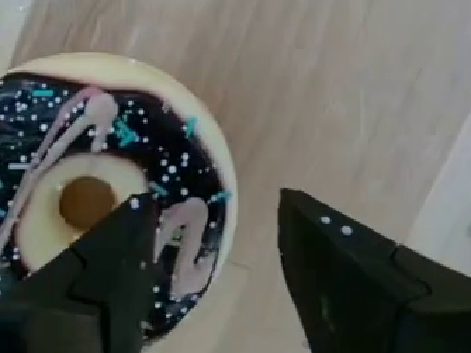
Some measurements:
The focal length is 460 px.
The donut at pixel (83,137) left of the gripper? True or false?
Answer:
true
